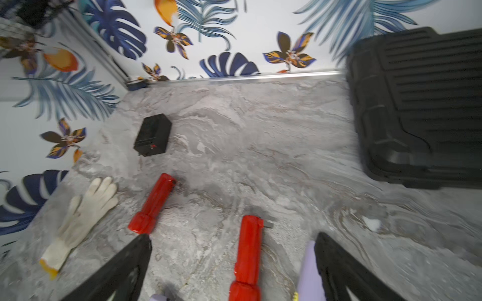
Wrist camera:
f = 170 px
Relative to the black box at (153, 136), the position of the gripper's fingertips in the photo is lower.
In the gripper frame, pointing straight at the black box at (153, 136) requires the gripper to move down.
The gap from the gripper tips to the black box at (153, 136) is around 41.1 centimetres.
